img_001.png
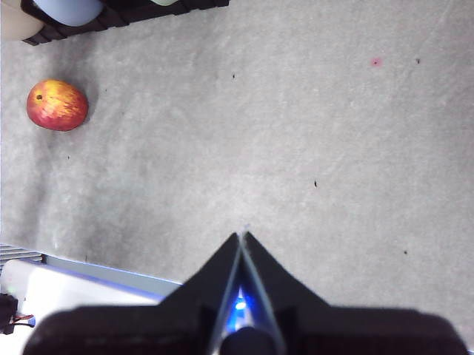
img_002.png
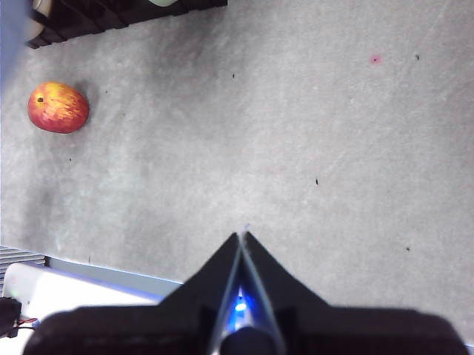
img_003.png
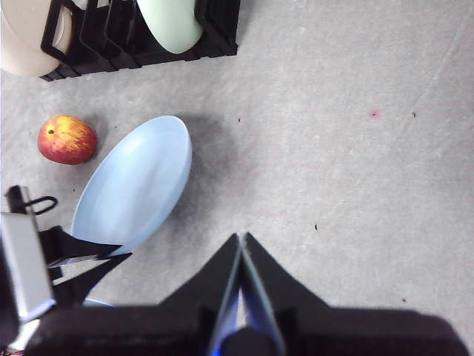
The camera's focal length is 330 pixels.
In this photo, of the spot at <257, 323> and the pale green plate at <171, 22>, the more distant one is the pale green plate at <171, 22>.
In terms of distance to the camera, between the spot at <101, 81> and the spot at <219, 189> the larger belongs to the spot at <101, 81>.
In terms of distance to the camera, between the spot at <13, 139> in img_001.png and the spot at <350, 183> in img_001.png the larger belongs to the spot at <13, 139> in img_001.png.
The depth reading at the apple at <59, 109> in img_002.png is 18.3 in.
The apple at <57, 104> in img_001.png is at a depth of 18.2 in.
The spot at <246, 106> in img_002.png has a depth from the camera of 15.5 in.
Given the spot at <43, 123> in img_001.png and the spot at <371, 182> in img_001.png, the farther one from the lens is the spot at <43, 123> in img_001.png.
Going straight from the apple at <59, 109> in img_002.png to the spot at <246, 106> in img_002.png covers 10.6 in.
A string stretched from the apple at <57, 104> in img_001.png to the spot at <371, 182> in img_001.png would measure 16.5 in.
